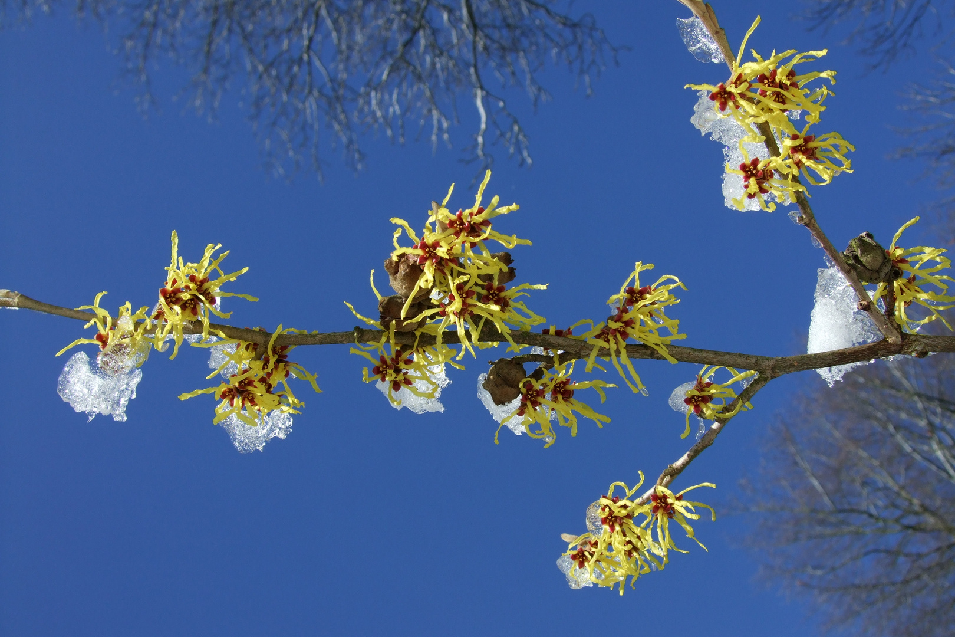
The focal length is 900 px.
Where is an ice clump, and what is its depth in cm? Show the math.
Pixel: (730, 149)
Edges: (701, 91), (758, 209)
Apparent size = sqrt((758 - 701)^2 + (209 - 91)^2) = 131 px
Real size: about 2.9 cm
Distance from the camera = focal length * real size / apparent size = 900 * 2.9 / 131 = 19.9 cm
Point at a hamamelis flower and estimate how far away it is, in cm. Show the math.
Pixel: (453, 245)
Edges: (407, 295), (516, 205)
Apparent size = sqrt((516 - 407)^2 + (295 - 205)^2) = 141 px
Real size: about 2.7 cm
Distance from the camera = focal length * real size / apparent size = 900 * 2.7 / 141 = 17.2 cm
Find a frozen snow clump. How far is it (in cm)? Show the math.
Pixel: (837, 322)
Edges: (834, 268), (842, 379)
Apparent size = sqrt((842 - 834)^2 + (379 - 268)^2) = 111 px
Real size: about 2.8 cm
Distance from the camera = focal length * real size / apparent size = 900 * 2.8 / 111 = 22.7 cm
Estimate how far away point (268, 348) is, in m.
0.19
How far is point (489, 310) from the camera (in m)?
0.18
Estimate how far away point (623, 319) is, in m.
0.19
